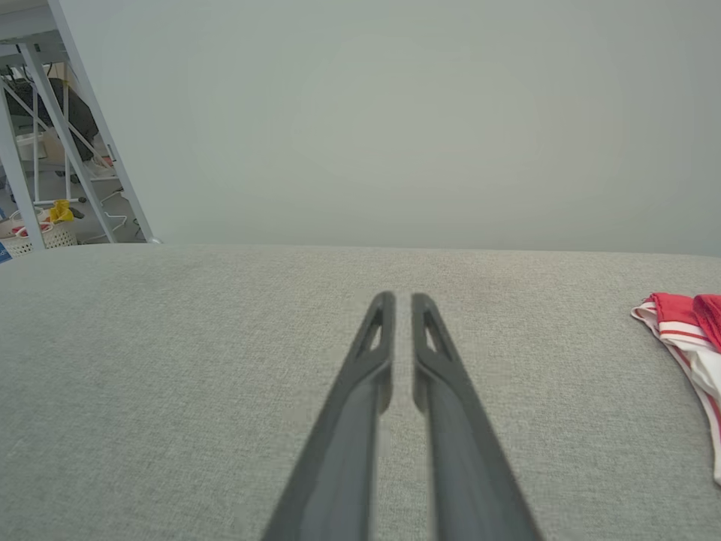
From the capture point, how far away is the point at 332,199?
2.272ft

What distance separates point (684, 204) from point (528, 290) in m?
0.39

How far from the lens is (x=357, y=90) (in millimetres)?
579

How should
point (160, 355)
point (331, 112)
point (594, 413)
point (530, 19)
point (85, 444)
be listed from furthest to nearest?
point (331, 112), point (530, 19), point (160, 355), point (85, 444), point (594, 413)

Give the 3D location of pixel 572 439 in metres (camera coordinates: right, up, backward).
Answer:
(0.125, -0.101, -0.208)

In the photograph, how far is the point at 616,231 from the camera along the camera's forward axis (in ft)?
1.86

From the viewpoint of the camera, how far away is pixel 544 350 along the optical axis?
272 millimetres

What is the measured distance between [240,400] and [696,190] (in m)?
0.66

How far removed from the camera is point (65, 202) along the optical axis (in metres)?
1.48

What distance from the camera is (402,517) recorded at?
0.19 meters

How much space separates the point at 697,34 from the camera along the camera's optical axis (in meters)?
0.41

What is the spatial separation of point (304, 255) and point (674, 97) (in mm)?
538

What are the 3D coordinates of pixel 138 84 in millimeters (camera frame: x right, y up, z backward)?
(-404, 340, -692)

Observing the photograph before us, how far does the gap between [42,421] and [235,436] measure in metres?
0.15

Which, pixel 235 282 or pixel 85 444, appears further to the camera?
pixel 235 282

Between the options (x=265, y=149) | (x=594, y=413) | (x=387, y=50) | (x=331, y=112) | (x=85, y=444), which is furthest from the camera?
(x=265, y=149)

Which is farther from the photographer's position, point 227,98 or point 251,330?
point 227,98

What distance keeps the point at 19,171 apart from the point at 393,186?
113.6 centimetres

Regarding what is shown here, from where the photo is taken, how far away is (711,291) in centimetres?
32.2

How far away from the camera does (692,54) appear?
42.7 centimetres

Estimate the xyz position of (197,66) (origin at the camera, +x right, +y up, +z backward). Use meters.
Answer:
(-0.277, 0.347, -0.640)

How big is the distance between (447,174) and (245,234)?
1.457ft
